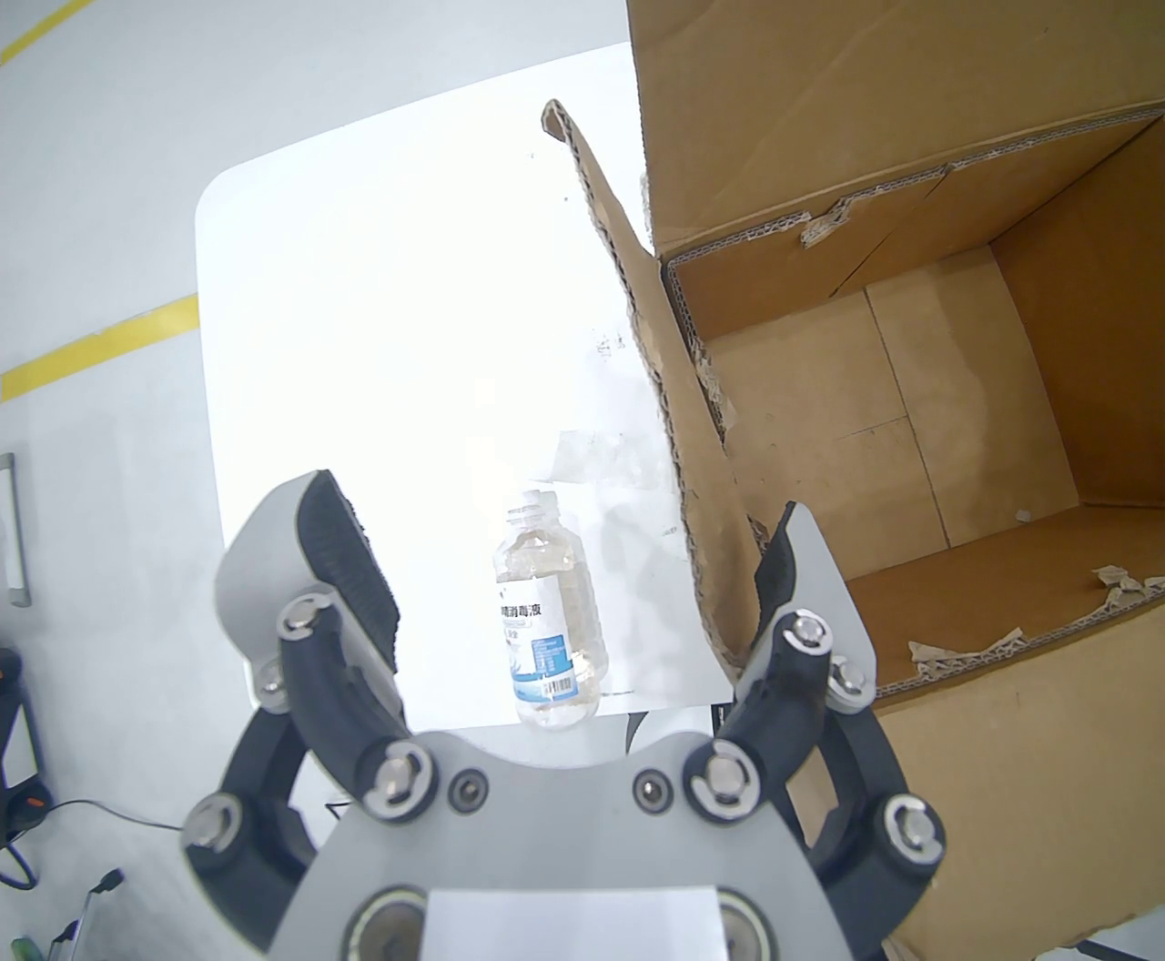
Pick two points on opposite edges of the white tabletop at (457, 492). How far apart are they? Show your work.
Actual span ≈ 58.5 cm
Endpoints: (398, 108), (493, 723)
Apparent span = sqrt((493 - 398)^2 + (723 - 108)^2) = 622 px
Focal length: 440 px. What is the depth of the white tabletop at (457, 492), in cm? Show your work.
Distance = focal length * actual span / apparent span = 440 * 58.5 / 622 = 41.4 cm
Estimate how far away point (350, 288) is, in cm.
40.5
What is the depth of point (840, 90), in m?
0.154
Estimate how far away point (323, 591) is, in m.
0.088
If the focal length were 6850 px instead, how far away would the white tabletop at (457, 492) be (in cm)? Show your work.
Distance = focal length * actual span / apparent span = 6850 * 58.5 / 622 = 644.3 cm
